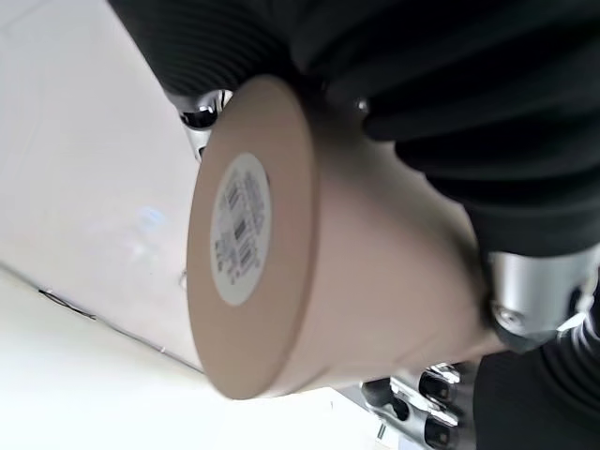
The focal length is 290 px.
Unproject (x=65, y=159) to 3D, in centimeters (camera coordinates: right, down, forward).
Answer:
(-46.9, -15.8, 56.7)

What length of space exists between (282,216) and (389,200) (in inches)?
1.07

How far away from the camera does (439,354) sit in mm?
95

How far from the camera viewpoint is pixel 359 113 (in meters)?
0.075

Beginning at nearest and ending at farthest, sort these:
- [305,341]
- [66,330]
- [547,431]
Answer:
[305,341], [547,431], [66,330]

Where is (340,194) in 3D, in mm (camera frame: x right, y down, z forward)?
(7, -10, 65)

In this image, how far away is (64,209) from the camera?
566mm

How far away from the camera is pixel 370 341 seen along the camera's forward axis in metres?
0.078

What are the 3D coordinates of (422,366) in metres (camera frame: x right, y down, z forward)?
(0.039, 0.042, 0.099)

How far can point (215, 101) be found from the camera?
97 mm

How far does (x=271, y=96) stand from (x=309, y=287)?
48 millimetres

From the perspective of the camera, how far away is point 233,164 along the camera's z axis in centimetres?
8.7

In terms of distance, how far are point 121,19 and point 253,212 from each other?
5.8 cm

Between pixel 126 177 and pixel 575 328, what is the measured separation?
0.729 meters

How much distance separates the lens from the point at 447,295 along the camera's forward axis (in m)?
0.085

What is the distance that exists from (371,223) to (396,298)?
0.023 meters

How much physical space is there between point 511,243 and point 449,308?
2.7cm

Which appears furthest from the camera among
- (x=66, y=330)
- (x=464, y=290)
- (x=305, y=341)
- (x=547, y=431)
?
(x=66, y=330)

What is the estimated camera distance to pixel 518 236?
68mm

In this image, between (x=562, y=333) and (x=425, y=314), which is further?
(x=562, y=333)

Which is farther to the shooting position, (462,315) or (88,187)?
(88,187)

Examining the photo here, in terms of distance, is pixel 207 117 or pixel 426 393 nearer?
pixel 207 117

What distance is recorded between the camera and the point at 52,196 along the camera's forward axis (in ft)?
1.826
